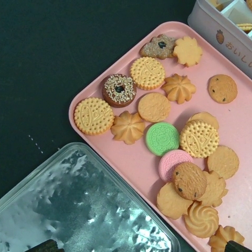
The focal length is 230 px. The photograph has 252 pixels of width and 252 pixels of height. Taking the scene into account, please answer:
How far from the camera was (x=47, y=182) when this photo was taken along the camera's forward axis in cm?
27.3

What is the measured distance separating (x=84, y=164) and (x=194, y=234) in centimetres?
15.2

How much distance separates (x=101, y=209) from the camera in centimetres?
26.8

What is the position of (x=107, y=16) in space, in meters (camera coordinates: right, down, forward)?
(-0.027, -0.163, 0.341)

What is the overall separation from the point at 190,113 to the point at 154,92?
2.23 inches

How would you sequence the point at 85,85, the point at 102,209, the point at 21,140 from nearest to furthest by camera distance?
the point at 102,209 < the point at 21,140 < the point at 85,85

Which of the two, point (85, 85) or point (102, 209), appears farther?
point (85, 85)

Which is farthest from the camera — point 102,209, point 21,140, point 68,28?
point 68,28

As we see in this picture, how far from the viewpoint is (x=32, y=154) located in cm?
28.5

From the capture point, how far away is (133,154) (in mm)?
285

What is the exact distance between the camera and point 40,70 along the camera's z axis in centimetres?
31.4

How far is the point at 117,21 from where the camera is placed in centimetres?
33.9

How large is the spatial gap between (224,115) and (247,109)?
0.036 meters

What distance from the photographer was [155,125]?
0.944 feet

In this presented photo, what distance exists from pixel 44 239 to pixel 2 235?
46mm

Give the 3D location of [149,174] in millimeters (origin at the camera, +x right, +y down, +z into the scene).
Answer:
(30, 60, 279)

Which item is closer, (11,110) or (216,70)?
(11,110)

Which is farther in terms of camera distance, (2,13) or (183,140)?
(2,13)

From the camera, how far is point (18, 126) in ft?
0.962

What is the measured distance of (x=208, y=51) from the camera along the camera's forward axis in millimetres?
323

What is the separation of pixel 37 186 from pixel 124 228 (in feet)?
0.368

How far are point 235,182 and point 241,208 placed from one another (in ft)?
0.105

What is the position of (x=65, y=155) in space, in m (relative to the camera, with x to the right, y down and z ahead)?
(-0.073, 0.036, 0.282)
